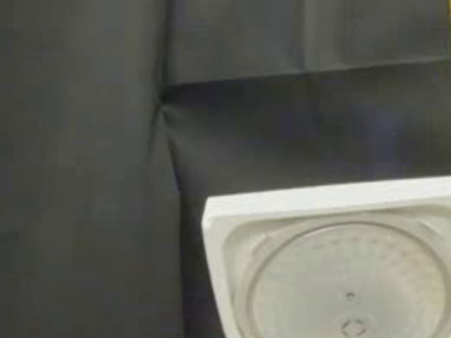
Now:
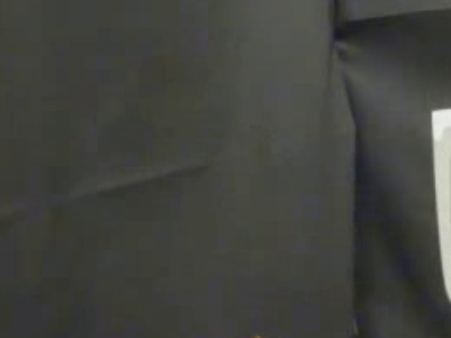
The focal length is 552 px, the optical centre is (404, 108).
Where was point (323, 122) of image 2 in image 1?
[145, 186]
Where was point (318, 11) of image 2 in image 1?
[144, 74]
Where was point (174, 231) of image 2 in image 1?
out of view
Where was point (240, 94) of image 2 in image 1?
[57, 159]
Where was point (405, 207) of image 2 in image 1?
hidden
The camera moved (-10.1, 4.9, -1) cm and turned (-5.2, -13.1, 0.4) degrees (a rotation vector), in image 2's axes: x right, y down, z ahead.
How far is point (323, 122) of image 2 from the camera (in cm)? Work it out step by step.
In image 1: (145, 186)
Lens distortion: too large to triangulate
Depth ≈ 106.6 cm
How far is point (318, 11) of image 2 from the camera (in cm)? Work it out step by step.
In image 1: (144, 74)
Lens distortion: too large to triangulate
Depth ≈ 107.4 cm
